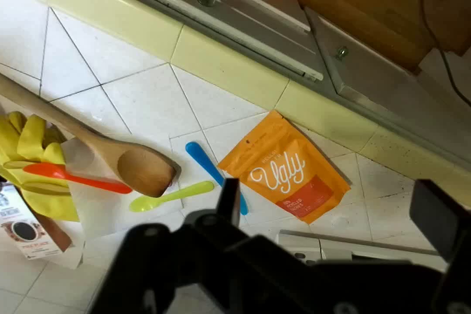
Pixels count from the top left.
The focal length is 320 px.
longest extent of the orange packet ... 17.9 cm.
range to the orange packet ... 49.1 cm.
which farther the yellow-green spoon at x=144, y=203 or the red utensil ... The yellow-green spoon.
